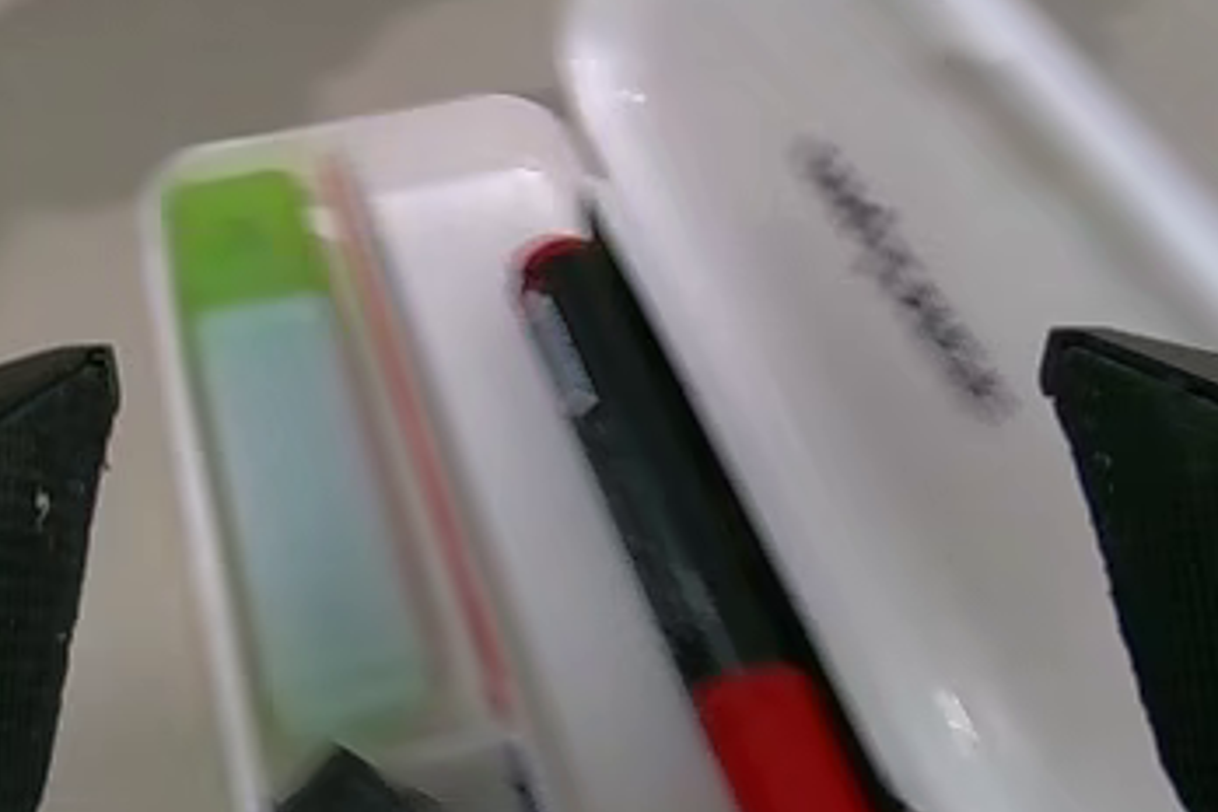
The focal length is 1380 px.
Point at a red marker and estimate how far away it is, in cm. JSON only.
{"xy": [771, 736], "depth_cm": 19.7}
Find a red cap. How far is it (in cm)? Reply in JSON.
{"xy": [803, 806], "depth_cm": 19.2}
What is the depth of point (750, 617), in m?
0.21
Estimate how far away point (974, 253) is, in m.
0.19
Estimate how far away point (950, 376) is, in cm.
20.1
